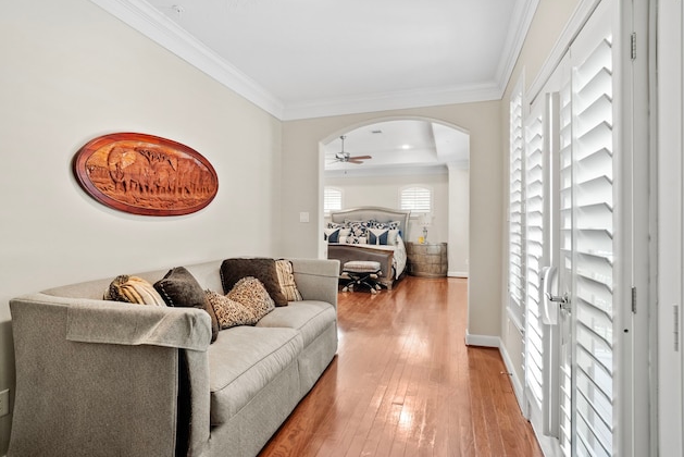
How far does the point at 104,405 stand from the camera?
1.43 metres

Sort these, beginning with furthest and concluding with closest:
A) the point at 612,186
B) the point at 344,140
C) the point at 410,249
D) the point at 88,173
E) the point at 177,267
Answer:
the point at 410,249 → the point at 344,140 → the point at 177,267 → the point at 88,173 → the point at 612,186

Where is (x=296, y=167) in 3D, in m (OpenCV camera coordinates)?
(-0.53, -0.71, 4.13)

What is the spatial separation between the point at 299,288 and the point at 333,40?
6.66ft

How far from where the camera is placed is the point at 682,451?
2.48 ft

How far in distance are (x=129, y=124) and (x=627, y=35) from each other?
248 centimetres

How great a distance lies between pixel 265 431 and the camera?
1864mm

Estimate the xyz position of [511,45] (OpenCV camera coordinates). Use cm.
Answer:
(124, -134, 262)

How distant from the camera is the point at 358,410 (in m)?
2.23

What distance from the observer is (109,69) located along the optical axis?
2139 millimetres

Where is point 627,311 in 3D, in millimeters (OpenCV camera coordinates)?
(747, 217, 936)

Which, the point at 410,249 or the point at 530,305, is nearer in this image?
the point at 530,305

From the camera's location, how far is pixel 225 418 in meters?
1.52

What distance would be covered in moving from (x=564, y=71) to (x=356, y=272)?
502cm

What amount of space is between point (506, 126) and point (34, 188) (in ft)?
10.8

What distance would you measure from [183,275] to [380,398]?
151 centimetres

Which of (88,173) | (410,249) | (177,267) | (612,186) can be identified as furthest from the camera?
(410,249)

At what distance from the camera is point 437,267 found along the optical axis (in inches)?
306

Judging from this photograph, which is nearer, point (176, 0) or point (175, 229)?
point (176, 0)

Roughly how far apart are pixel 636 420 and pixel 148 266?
2558 mm

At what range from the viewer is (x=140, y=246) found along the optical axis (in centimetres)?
236

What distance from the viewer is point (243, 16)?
2.41m

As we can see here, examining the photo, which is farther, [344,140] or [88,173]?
[344,140]
